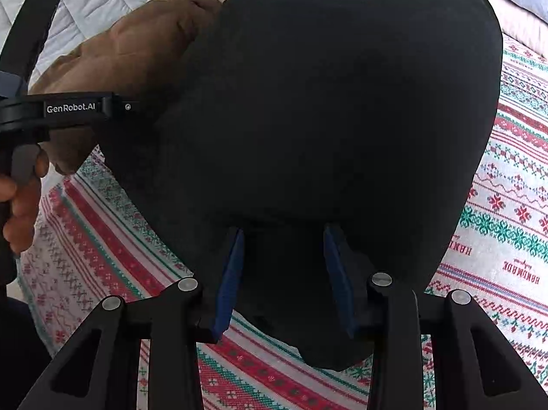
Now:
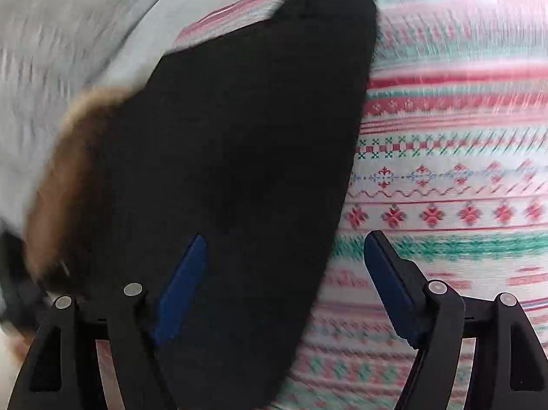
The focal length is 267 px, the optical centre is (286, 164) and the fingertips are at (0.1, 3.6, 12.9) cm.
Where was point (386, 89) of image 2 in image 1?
[501, 111]
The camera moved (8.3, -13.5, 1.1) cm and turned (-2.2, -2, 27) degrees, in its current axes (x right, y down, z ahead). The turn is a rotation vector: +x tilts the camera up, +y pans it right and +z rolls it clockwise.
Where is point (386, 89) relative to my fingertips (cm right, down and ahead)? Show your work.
Same point in image 1: (501, 111)
Lens distortion: too large to triangulate
Depth by eye ≈ 22.5 cm
Right of the camera ≈ 9.2 cm
Down from the camera ≈ -6.9 cm
Offset = (right, down, depth) − fingertips = (9.2, -6.9, 22.5) − (0.1, 3.6, 12.9) = (9.1, -10.5, 9.6) cm
Between the fingers? no
